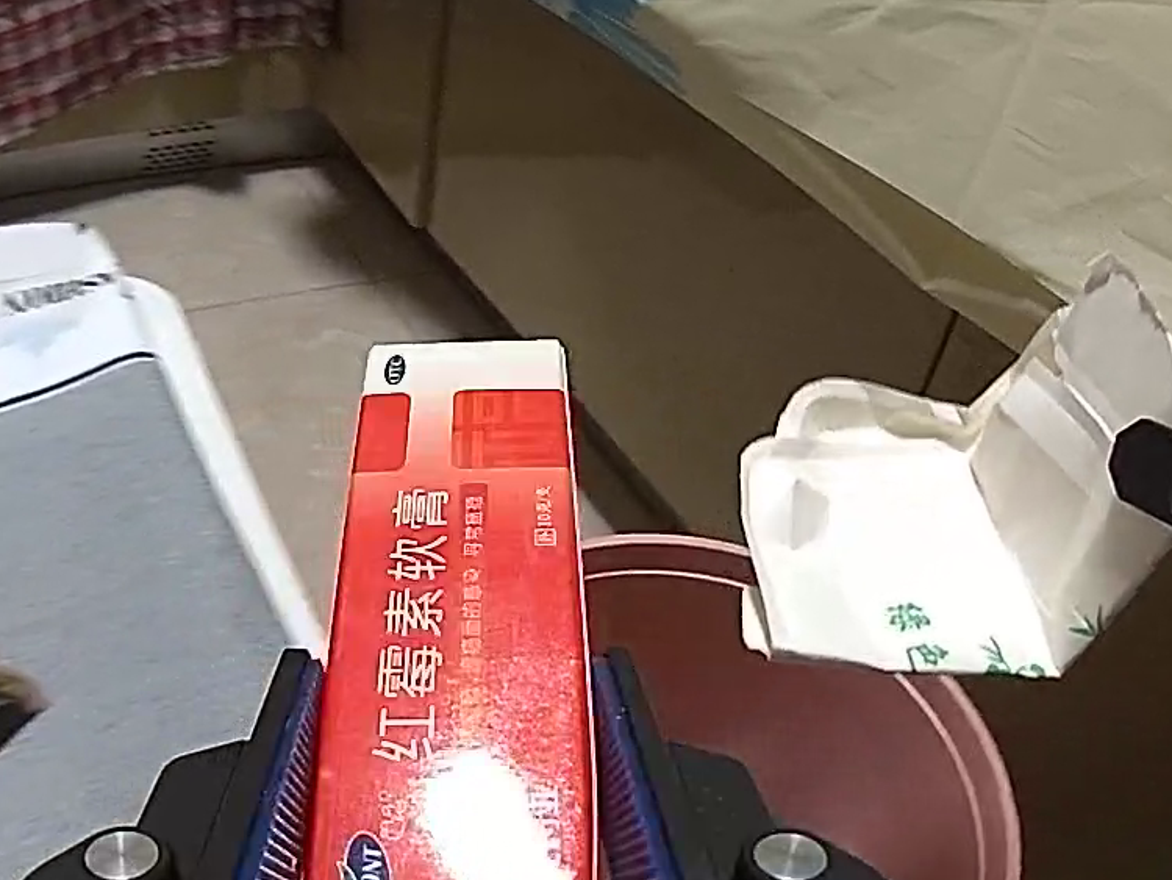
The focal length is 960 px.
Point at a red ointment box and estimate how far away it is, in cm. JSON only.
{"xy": [461, 652], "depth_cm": 11.8}
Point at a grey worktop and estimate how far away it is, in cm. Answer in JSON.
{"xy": [86, 543], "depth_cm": 31.4}
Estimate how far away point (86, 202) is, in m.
1.17
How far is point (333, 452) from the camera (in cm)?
85.6
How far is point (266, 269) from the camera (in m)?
1.08
